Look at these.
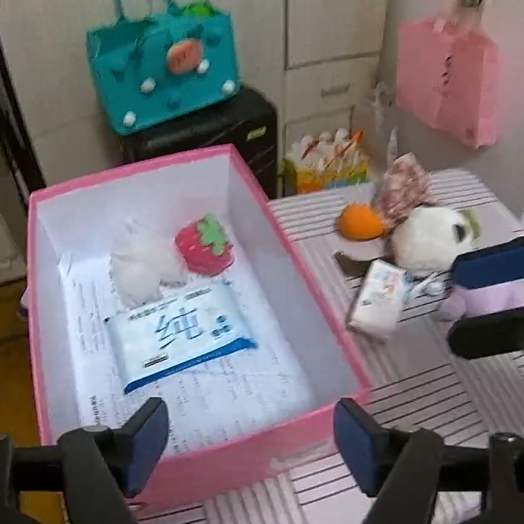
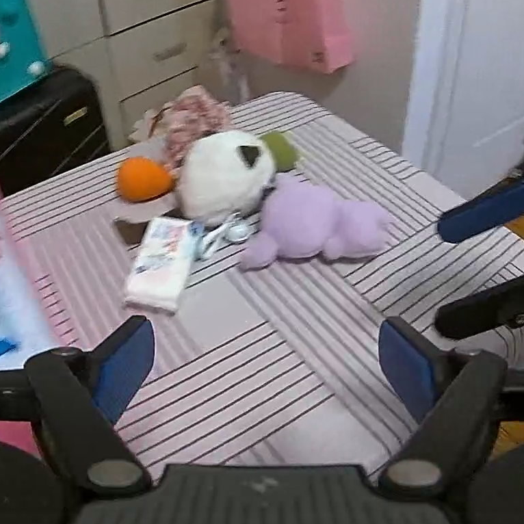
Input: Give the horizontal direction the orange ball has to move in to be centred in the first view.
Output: left
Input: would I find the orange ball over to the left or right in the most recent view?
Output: left
